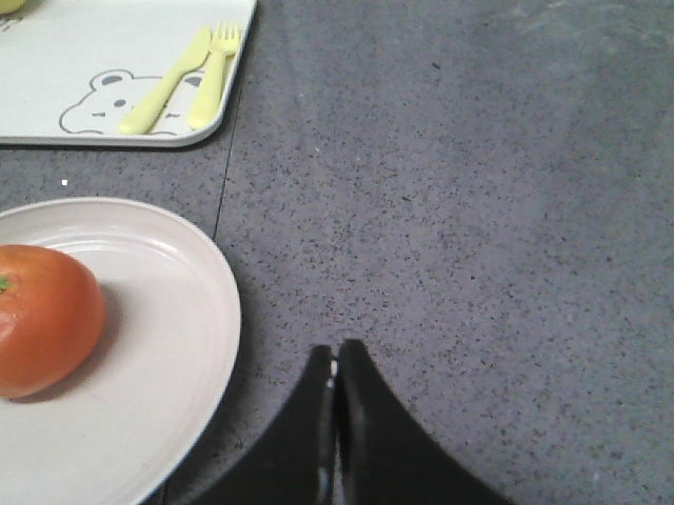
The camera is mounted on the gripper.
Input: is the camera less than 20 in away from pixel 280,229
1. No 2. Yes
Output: 2.
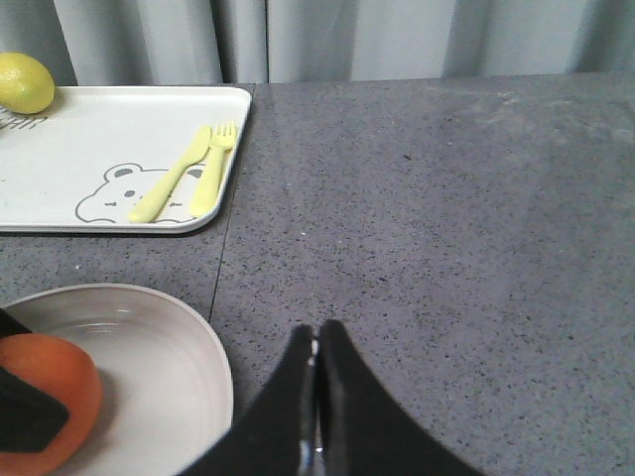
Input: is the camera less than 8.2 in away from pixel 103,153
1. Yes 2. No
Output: 2.
